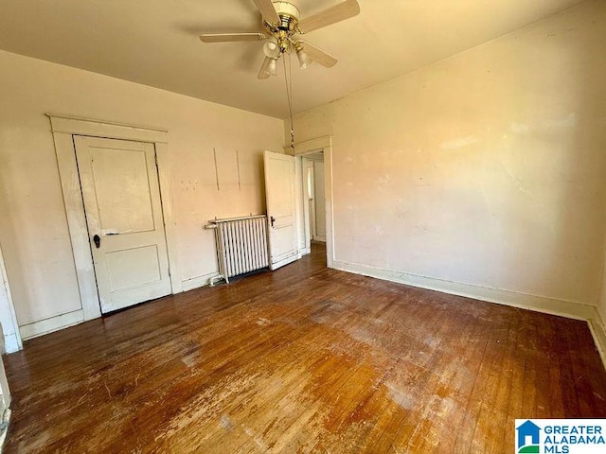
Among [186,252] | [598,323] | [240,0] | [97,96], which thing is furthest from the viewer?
[186,252]

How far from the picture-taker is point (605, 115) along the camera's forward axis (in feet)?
6.88

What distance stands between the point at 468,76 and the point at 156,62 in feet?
10.9

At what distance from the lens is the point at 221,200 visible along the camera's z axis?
393cm

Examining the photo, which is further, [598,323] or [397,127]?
[397,127]

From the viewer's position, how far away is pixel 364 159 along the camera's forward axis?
3693 mm

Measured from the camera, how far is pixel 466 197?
2861mm

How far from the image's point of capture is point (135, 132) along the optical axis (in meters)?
3.03

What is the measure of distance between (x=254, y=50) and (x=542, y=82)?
2.73 meters

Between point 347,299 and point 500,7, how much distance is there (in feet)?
10.1

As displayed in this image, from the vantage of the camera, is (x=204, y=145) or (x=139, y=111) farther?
(x=204, y=145)

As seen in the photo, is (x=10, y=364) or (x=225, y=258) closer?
(x=10, y=364)

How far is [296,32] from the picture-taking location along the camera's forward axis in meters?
1.92

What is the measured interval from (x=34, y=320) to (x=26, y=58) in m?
2.56

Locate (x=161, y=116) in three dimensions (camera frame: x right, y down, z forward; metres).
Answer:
(-1.85, -1.44, 3.26)

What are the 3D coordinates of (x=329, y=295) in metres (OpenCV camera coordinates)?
(0.33, 0.88, 3.20)

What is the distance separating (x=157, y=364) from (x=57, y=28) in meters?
2.85

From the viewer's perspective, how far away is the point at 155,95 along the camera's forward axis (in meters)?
3.19

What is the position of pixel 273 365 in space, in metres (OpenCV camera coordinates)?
(-0.23, 1.08, 1.94)

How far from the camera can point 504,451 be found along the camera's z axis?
1239mm

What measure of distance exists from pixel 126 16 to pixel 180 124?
1534 mm

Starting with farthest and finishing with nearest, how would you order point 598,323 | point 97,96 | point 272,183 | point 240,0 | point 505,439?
point 272,183 > point 97,96 > point 598,323 > point 240,0 > point 505,439

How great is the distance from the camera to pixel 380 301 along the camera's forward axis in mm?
2984
